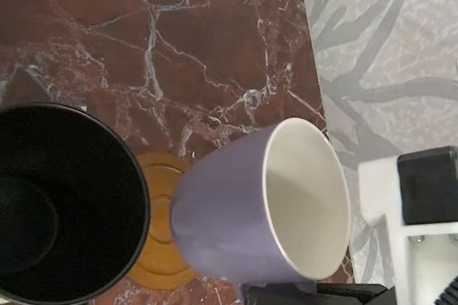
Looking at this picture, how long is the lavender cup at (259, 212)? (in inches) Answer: 4.5 in.
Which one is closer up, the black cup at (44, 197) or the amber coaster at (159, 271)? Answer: The black cup.
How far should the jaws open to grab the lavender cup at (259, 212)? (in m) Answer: 0.080 m.
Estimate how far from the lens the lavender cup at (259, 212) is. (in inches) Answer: 7.6 in.
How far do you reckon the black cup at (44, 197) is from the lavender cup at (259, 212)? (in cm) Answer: 16.3 cm.
